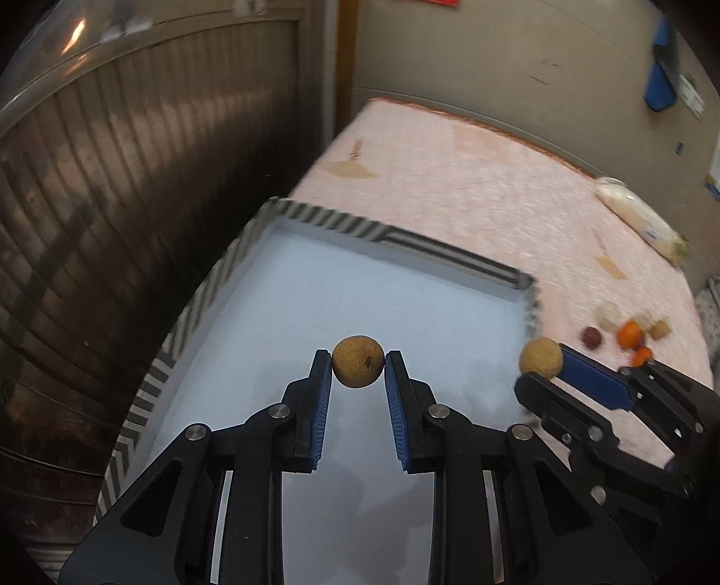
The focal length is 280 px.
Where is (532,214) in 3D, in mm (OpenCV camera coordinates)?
(226, -101, 293)

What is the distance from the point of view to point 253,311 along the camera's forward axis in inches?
7.39

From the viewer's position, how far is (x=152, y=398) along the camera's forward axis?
123mm

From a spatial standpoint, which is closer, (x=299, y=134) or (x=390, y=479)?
(x=390, y=479)

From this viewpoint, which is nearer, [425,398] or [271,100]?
[425,398]

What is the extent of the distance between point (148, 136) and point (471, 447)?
0.334 m

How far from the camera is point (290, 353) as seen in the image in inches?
6.82

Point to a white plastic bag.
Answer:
(639, 216)

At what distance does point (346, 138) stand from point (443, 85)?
0.415m

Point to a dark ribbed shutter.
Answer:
(113, 203)

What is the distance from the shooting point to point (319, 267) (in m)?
0.213

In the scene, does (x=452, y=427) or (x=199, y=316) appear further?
(x=199, y=316)

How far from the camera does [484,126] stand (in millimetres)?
460

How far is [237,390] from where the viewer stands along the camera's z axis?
0.156 metres

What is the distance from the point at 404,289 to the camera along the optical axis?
20.8cm

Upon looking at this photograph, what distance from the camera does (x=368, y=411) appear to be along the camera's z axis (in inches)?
6.16

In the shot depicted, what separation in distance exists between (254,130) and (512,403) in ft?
1.570

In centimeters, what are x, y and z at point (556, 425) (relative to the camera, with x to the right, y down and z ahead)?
(8.1, 5.3, 8.0)

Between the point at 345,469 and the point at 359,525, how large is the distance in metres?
0.038

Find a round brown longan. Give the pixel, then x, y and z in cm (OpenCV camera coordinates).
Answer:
(358, 366), at (0.1, 3.0, 11.2)

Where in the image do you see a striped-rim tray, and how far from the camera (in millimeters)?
(342,223), 208 millimeters
